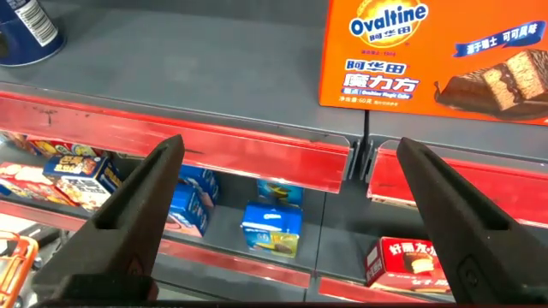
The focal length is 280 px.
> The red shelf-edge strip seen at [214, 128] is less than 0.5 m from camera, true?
Yes
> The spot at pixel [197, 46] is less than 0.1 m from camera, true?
No
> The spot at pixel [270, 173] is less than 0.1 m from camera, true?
No
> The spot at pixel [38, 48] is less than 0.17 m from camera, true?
No
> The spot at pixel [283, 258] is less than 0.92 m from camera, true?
Yes
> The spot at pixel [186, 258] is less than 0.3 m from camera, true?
No
